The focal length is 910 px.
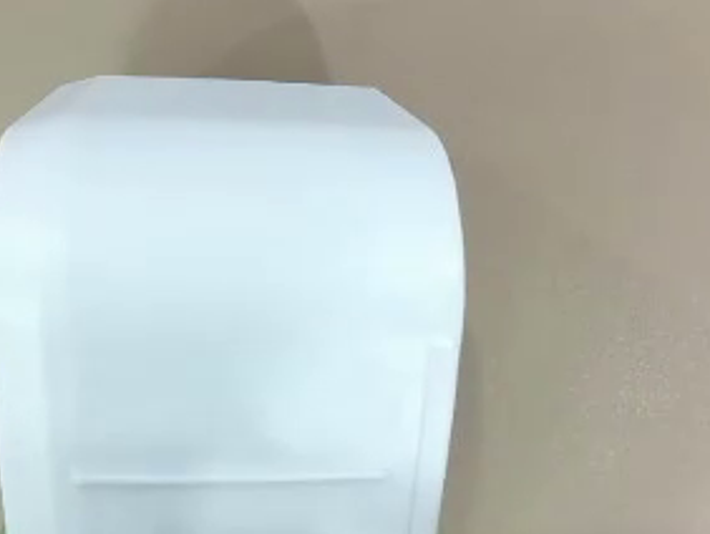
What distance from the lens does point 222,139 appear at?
0.087 meters

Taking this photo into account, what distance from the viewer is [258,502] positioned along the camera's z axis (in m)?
0.089

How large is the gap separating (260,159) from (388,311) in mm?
19

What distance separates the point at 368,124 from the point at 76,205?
3.2 centimetres

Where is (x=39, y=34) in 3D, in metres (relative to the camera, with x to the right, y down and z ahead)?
(-0.054, -0.041, 0.148)

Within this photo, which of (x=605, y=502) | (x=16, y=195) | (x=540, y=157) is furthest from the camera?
(x=605, y=502)

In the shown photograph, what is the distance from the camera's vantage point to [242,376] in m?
0.085

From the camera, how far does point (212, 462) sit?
0.286ft

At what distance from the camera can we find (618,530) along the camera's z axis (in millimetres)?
186

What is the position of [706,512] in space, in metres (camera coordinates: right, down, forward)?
(0.079, 0.053, 0.187)

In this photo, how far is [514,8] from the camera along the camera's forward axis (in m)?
0.152

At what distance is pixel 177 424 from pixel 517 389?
0.333ft

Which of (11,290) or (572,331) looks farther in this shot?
(572,331)

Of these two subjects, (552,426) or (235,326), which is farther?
(552,426)

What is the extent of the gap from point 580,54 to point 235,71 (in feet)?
0.199

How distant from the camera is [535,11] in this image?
153mm

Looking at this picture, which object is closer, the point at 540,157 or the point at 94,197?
the point at 94,197

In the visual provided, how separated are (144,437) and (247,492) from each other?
1.2cm

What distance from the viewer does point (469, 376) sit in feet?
0.567

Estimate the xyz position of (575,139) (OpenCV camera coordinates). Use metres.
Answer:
(0.040, -0.022, 0.160)

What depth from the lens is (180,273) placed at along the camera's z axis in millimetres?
82

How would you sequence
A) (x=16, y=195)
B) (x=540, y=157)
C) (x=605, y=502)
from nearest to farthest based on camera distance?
1. (x=16, y=195)
2. (x=540, y=157)
3. (x=605, y=502)

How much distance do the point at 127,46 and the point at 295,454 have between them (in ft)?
0.294
